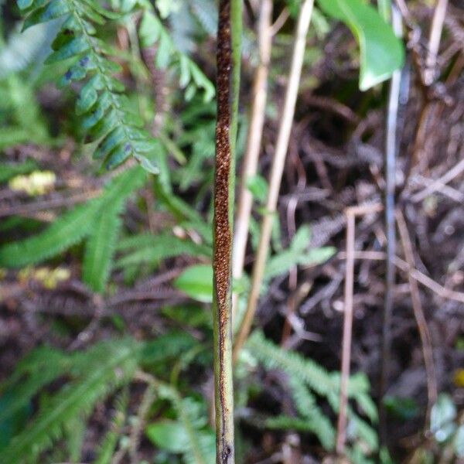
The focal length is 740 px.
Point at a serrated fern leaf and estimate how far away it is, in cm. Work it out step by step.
Location: (107, 228)
Opposite edges: (89, 285), (127, 169)
Apparent span = √((127 - 89)² + (285 - 169)²) = 122 px
Real span ≈ 8.6 cm
Depth = focal length · real span / apparent span = 740 · 8.6 / 122 = 52.2 cm
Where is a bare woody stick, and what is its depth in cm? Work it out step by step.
Location: (349, 318)
Opposite edges: (340, 455), (356, 206)
Apparent span = √((356 - 340)² + (455 - 206)²) = 250 px
Real span ≈ 17.0 cm
Depth = focal length · real span / apparent span = 740 · 17.0 / 250 = 50.3 cm
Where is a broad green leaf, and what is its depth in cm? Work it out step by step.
Location: (196, 282)
Opposite edges: (183, 271), (212, 295)
Apparent span = √((212 - 183)² + (295 - 271)²) = 38 px
Real span ≈ 2.2 cm
Depth = focal length · real span / apparent span = 740 · 2.2 / 38 = 42.8 cm
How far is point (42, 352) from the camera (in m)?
0.543
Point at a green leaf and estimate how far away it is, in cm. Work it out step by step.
Location: (443, 417)
Opposite edges: (441, 442), (445, 393)
Apparent span = √((445 - 441)² + (442 - 393)²) = 49 px
Real span ≈ 4.0 cm
Depth = focal length · real span / apparent span = 740 · 4.0 / 49 = 60.4 cm
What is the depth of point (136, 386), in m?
0.570
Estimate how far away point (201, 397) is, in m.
0.521
